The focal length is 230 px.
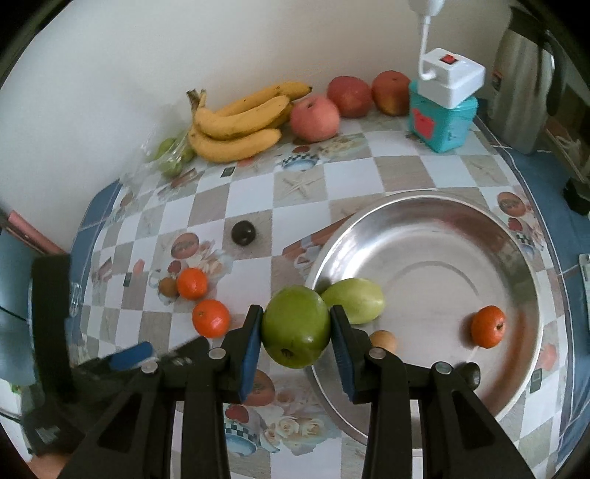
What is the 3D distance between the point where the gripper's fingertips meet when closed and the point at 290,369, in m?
0.091

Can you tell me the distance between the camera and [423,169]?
23.8 centimetres

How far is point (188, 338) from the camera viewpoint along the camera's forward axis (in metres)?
0.228

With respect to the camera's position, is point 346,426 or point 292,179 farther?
point 292,179

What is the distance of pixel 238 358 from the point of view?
79 mm

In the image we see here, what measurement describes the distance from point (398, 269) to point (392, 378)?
154 millimetres

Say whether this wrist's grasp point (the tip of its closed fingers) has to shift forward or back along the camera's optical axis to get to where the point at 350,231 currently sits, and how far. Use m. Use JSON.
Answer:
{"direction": "forward", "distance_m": 0.067}

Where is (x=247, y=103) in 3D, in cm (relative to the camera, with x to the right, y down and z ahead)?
(-7.5, -24.1, 30.2)

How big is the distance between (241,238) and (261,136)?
166 mm

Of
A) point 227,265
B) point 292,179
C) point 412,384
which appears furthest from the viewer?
point 292,179

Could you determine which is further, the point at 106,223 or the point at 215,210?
the point at 106,223

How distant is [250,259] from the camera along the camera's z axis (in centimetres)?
24.9

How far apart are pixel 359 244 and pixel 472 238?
126mm

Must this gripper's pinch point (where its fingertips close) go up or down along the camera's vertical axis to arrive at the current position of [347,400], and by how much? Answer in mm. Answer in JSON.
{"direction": "down", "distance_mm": 81}

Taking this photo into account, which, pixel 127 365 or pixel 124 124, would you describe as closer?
pixel 127 365

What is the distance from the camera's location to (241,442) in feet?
0.531

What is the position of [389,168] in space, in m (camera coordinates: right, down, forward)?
(0.119, -0.105, 0.250)

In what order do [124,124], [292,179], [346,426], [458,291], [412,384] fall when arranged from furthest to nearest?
1. [124,124]
2. [292,179]
3. [458,291]
4. [346,426]
5. [412,384]

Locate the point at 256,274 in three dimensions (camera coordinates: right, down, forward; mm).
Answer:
(-40, 22, 239)

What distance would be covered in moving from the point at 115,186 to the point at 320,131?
59.7 centimetres

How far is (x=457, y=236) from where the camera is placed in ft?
0.621

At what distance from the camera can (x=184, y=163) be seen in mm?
367

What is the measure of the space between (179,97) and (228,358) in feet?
1.631

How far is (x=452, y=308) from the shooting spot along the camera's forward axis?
16.8 cm

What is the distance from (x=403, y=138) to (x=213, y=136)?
29.0 centimetres

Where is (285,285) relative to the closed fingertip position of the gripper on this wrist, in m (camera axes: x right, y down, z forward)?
(-0.009, -0.004, 0.096)

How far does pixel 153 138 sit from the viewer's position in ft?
1.341
